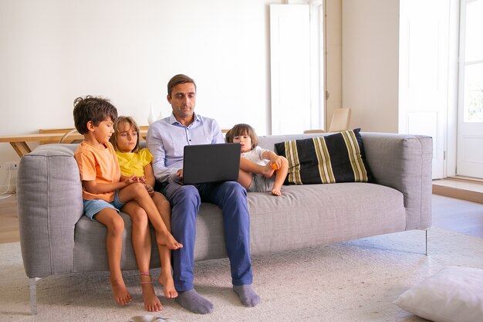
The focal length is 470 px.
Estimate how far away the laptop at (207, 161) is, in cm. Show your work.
Opposite edges: (183, 165), (239, 162)
Actual size ~ 26.1 cm
Size in the image = sqrt((239 - 183)**2 + (165 - 162)**2) = 56 px
Depth = focal length * actual size / size in the image = 470 * 26.1 / 56 = 219.1 cm
